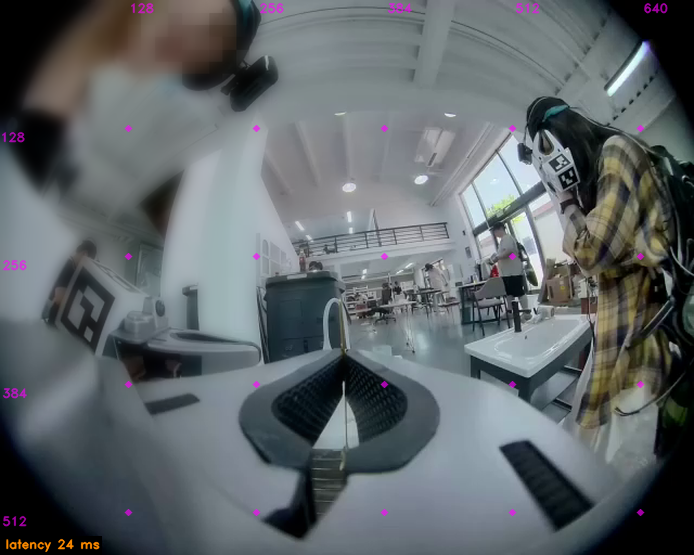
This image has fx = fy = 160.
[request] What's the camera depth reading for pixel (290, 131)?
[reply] 361cm
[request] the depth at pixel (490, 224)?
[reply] 409cm
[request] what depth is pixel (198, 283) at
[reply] 65cm
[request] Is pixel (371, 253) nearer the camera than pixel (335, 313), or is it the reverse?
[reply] pixel (335, 313)
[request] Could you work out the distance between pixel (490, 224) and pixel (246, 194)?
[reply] 619cm
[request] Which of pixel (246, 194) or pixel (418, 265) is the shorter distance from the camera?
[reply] pixel (246, 194)
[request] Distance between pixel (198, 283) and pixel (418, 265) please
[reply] 668cm
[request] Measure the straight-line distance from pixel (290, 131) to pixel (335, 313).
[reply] 516cm
